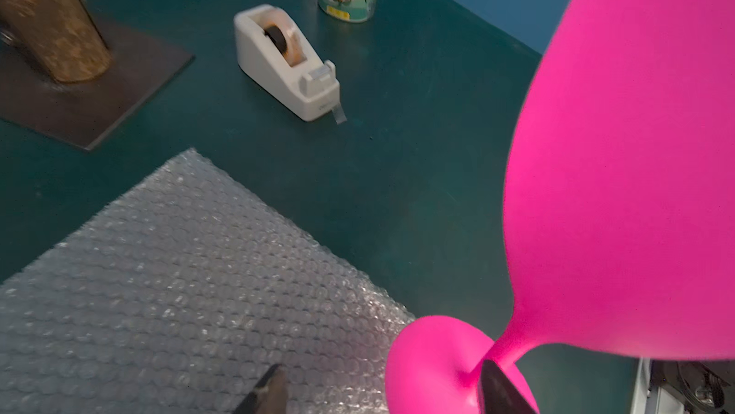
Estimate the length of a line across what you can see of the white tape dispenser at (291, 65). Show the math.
Real size ≈ 6.0 cm
Edge pixels: (266, 89), (312, 47)
Size in the image = √((312 - 266)² + (89 - 47)²) = 62 px
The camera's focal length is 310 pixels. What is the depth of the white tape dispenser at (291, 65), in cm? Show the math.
Depth = focal length × real size / size in the image = 310 × 6.0 / 62 = 30.0 cm
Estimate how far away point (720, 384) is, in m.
0.25
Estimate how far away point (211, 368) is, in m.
0.19
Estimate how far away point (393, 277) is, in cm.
24.2
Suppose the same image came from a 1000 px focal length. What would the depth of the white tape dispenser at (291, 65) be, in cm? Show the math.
Depth = focal length × real size / size in the image = 1000 × 6.0 / 62 = 96.8 cm
